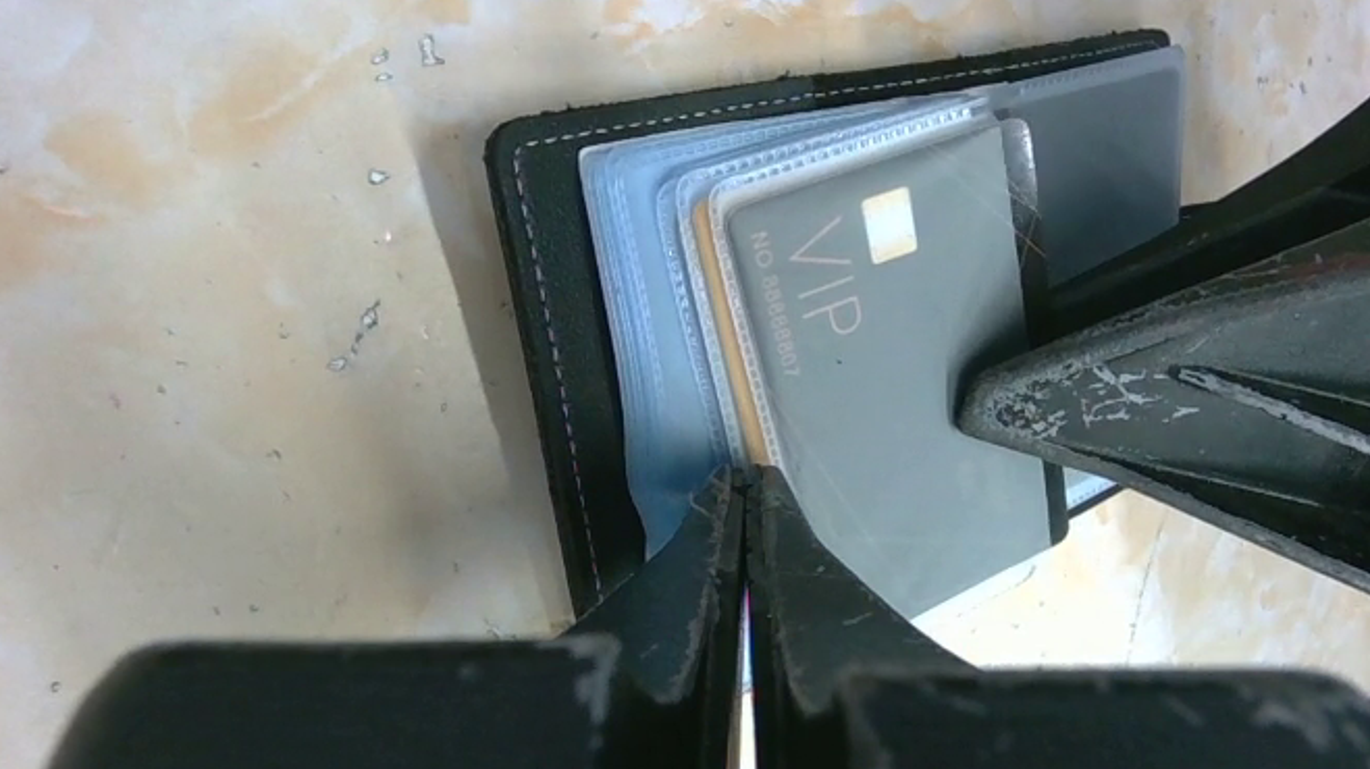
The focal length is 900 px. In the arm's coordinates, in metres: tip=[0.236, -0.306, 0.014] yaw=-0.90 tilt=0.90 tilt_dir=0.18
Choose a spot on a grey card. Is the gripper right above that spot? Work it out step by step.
Grey card: pixel (874, 252)
Spot straight below the gripper: (716, 477)
Gap right in the image ≈ 0.019 m
Gap up in the image ≈ 0.038 m
Image right, in the arm's axes = (cos(yaw), sin(yaw)) = (cos(-0.90), sin(-0.90)) = (0.622, -0.783)
Image up, in the arm's axes = (-sin(yaw), cos(yaw)) = (0.783, 0.622)
Move = gap right * image right + gap up * image up = 0.019 * (0.622, -0.783) + 0.038 * (0.783, 0.622) = (0.042, 0.009) m
Target = tip + move = (0.236, -0.306) + (0.042, 0.009) = (0.278, -0.297) m
Length of the move = sqrt(0.042^2 + 0.009^2) = 0.043 m
Lined up (within 0.02 m)? 0.043 >= 0.02, so no
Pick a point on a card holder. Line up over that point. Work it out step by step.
Card holder: pixel (537, 144)
Spot straight below the gripper: (716, 477)
Gap right in the image ≈ -0.034 m
Gap up in the image ≈ 0.052 m
Image right, in the arm's axes = (cos(yaw), sin(yaw)) = (cos(-0.90), sin(-0.90)) = (0.622, -0.783)
Image up, in the arm's axes = (-sin(yaw), cos(yaw)) = (0.783, 0.622)
Move = gap right * image right + gap up * image up = -0.034 * (0.622, -0.783) + 0.052 * (0.783, 0.622) = (0.020, 0.059) m
Target = tip + move = (0.236, -0.306) + (0.020, 0.059) = (0.256, -0.247) m
Length of the move = sqrt(0.020^2 + 0.059^2) = 0.062 m
Lined up before the move (within 0.02 m)? 0.062 >= 0.02, so no
